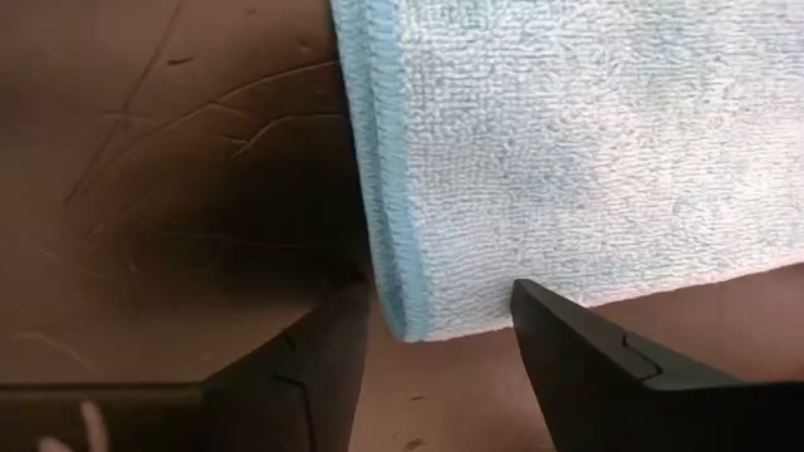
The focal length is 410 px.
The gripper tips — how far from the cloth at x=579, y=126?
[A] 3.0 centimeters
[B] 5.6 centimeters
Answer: B
